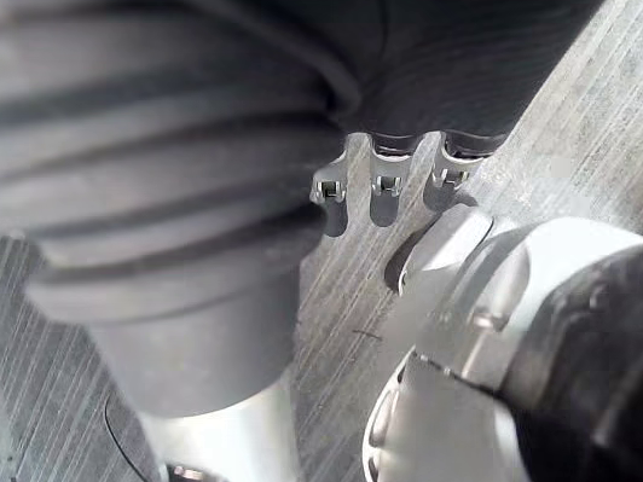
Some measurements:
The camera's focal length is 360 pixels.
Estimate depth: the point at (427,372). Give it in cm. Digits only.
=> 14.9
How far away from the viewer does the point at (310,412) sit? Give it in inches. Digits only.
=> 28.5
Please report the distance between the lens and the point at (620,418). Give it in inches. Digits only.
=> 3.2
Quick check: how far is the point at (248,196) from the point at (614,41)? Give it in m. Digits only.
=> 0.688
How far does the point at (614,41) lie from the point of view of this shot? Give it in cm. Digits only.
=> 51.4
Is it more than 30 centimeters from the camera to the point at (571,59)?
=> Yes
